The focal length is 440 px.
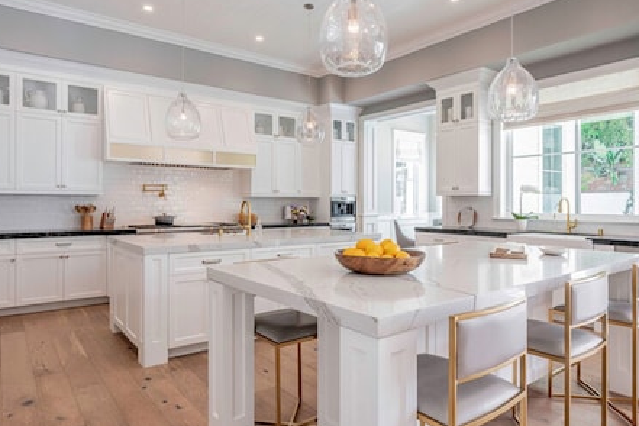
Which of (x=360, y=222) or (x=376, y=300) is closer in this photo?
(x=376, y=300)

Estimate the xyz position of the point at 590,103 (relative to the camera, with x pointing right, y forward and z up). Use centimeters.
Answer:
(283, 450, 115)

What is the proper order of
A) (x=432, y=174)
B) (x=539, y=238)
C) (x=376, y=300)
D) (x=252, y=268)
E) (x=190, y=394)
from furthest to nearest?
(x=432, y=174)
(x=539, y=238)
(x=190, y=394)
(x=252, y=268)
(x=376, y=300)

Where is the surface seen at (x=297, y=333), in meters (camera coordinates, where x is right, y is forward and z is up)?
(-0.10, 2.13, -0.58)

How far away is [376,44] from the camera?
2.24 metres

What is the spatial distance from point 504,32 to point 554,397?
146 inches

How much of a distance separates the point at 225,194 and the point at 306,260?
14.2 ft

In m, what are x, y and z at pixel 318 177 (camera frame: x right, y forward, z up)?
(-0.02, 7.06, 0.58)

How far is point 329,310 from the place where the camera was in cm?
140

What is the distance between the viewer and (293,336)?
83.2 inches

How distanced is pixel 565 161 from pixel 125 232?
510 cm

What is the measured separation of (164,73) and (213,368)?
4516 millimetres

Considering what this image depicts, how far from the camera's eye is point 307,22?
5109 mm

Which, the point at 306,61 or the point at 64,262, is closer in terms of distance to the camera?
the point at 64,262

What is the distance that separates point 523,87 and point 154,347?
10.1 feet

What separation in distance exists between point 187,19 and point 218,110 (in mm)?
1227

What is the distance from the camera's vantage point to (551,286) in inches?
72.2

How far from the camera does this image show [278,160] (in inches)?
261

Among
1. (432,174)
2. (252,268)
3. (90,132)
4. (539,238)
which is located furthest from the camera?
(432,174)

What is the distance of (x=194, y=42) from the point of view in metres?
5.70

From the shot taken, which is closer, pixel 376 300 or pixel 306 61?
pixel 376 300

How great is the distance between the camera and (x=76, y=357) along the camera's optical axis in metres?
3.40

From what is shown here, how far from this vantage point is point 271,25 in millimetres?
5205
